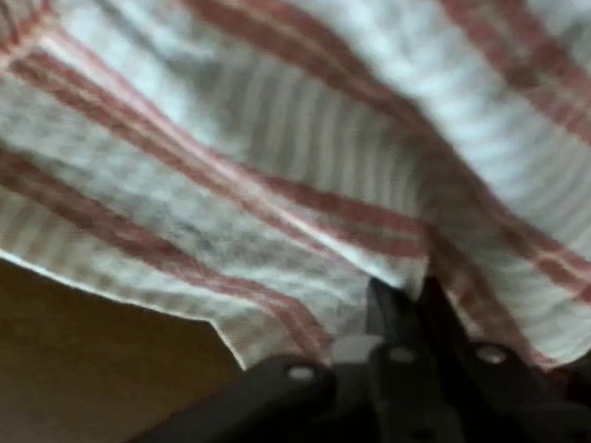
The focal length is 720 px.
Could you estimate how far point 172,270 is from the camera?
166 millimetres

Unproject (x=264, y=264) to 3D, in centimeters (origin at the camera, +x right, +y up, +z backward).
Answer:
(-0.7, -1.0, -16.3)

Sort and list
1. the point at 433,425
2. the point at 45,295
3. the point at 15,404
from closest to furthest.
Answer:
the point at 433,425 → the point at 45,295 → the point at 15,404

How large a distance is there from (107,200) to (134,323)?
52 mm

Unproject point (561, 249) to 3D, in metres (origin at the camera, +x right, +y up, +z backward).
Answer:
(0.058, -0.006, -0.160)

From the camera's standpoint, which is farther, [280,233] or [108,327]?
[108,327]

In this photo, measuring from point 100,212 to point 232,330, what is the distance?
45mm

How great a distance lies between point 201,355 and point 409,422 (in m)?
0.114

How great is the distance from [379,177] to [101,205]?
6.1 cm

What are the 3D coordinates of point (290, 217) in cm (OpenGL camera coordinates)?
(-0.1, 0.1, -14.7)

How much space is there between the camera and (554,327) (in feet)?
0.553

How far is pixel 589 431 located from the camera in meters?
0.099

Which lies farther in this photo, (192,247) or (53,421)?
(53,421)

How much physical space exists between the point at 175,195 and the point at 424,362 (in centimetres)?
6.2

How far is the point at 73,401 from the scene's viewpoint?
0.214 meters

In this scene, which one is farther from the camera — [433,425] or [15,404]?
[15,404]

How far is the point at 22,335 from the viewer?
195 mm

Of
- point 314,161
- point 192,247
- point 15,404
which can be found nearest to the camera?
point 314,161

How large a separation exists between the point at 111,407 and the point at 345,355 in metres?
0.106

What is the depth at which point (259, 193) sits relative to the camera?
144 mm

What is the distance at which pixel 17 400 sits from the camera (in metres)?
0.211

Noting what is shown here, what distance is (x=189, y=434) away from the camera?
103 millimetres

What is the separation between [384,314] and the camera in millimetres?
148
